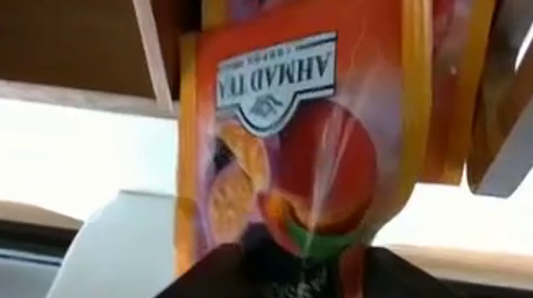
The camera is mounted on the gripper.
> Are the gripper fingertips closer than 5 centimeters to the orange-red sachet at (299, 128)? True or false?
True.
